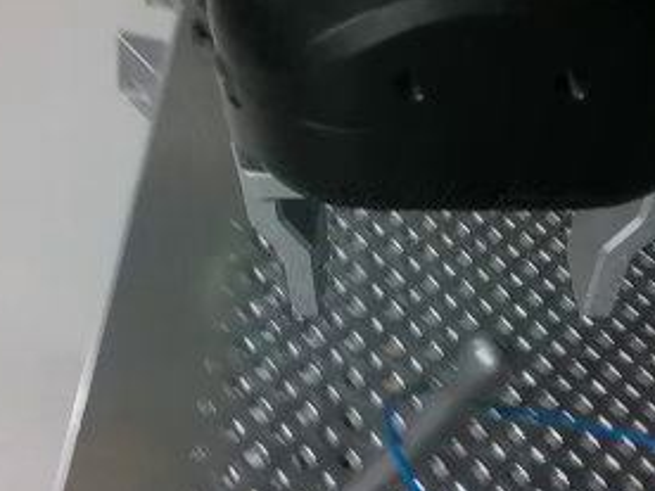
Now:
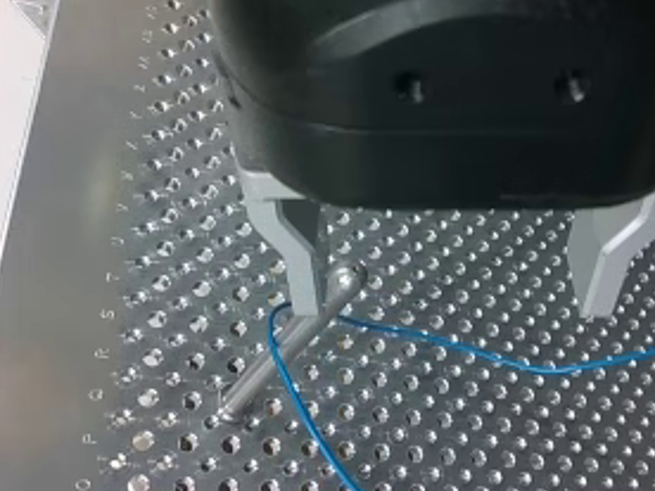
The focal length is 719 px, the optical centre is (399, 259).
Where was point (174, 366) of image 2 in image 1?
[280, 465]
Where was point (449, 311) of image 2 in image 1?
[593, 392]
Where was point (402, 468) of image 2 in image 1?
out of view
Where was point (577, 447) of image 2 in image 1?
out of view
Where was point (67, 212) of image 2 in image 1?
[167, 296]
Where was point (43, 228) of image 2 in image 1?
[142, 315]
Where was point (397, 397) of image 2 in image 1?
out of view
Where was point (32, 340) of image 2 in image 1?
[126, 438]
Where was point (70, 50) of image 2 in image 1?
[172, 133]
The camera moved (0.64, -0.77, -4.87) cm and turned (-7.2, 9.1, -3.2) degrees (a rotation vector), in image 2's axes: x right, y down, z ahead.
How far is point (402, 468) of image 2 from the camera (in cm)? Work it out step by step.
In image 1: out of view, so can't triangulate
Depth by eye ≈ 38.4 cm
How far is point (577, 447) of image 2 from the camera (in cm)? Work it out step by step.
In image 1: out of view, so can't triangulate
Depth by eye ≈ 44.3 cm
